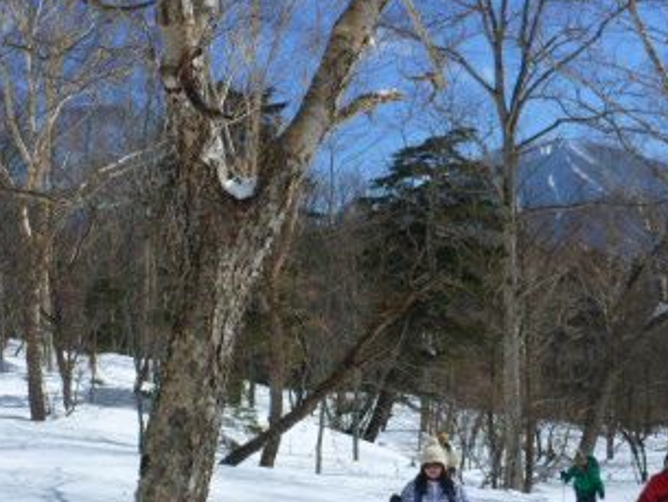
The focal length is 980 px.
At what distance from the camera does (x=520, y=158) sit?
724 inches

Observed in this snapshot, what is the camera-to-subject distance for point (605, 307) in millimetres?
26199

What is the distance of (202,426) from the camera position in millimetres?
5884

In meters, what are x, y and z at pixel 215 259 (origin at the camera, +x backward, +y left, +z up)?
(-5.78, 0.70, -0.05)

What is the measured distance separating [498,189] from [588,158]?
4017mm

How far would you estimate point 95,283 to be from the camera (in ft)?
101

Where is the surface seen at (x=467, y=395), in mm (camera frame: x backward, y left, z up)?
(-30508, -4001, -4369)

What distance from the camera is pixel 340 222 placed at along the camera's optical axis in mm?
32408

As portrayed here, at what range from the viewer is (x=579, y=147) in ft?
65.9

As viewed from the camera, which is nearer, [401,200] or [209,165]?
[209,165]

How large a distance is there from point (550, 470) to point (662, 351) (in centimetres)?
767

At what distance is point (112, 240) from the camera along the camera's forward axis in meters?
31.9

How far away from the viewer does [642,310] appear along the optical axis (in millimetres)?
31077

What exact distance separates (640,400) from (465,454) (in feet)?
36.0

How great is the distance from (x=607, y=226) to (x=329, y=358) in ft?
30.4

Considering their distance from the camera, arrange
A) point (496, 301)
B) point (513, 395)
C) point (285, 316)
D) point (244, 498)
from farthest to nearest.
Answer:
point (496, 301) → point (285, 316) → point (513, 395) → point (244, 498)

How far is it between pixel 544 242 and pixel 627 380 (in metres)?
12.7

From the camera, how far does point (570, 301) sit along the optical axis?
106 ft

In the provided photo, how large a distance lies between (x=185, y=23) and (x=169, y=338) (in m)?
1.91

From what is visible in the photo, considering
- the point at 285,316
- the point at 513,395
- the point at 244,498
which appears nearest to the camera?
the point at 244,498

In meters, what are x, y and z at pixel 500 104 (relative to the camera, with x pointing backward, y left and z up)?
(-18.21, -3.01, 2.68)

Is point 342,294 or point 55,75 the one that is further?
point 342,294

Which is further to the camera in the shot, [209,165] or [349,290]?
[349,290]
